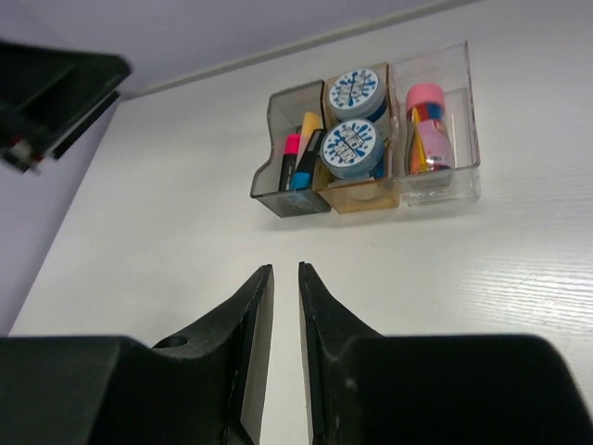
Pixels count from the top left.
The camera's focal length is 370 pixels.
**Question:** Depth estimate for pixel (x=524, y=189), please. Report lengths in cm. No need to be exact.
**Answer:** Depth: 35 cm.

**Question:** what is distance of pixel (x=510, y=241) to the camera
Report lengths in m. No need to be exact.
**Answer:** It's roughly 0.33 m from the lens.

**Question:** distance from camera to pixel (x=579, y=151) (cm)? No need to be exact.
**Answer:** I'd say 34 cm.

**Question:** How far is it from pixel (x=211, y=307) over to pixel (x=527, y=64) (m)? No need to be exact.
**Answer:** Estimated: 0.47 m.

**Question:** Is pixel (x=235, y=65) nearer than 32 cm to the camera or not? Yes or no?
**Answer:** No.

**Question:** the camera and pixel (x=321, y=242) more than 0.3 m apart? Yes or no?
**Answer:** Yes.

